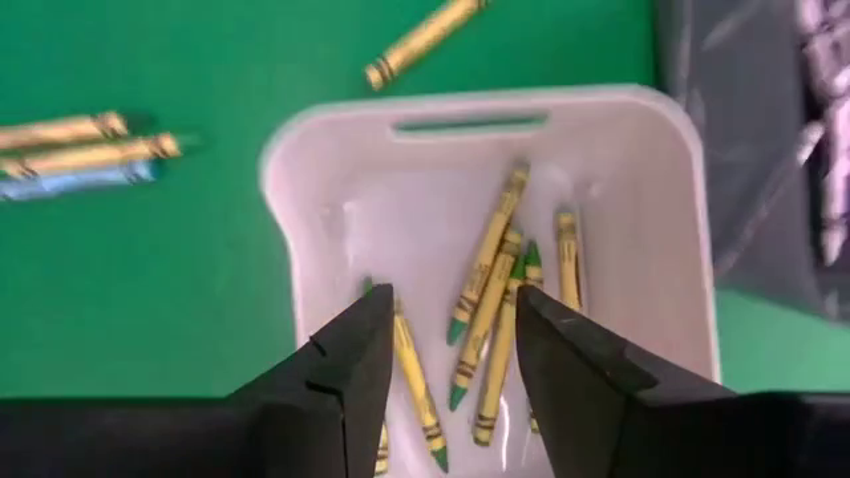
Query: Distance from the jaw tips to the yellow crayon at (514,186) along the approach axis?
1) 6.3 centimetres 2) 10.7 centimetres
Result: 2
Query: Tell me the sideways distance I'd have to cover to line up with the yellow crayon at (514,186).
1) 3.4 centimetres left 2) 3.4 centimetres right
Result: 2
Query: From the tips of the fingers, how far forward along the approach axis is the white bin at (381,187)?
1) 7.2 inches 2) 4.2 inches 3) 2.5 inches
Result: 2
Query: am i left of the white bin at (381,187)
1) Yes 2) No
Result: 2
